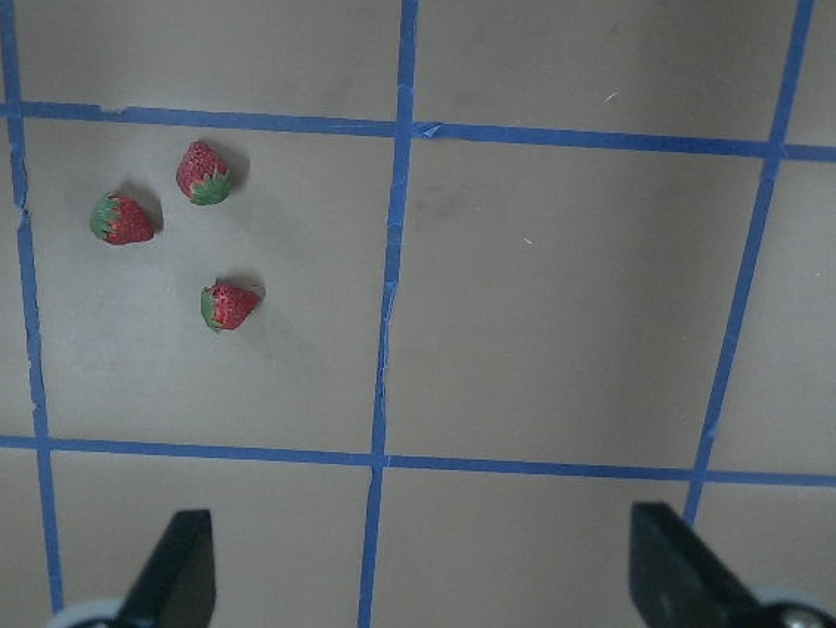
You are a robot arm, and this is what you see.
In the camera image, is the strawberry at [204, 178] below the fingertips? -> No.
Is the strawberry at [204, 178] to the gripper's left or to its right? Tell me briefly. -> Pretty sure it's left.
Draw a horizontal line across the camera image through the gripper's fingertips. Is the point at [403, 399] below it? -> No.
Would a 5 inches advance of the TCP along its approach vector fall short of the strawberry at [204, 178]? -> yes
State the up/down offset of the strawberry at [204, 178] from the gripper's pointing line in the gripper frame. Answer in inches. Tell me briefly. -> 3.5 inches up relative to the gripper axis.
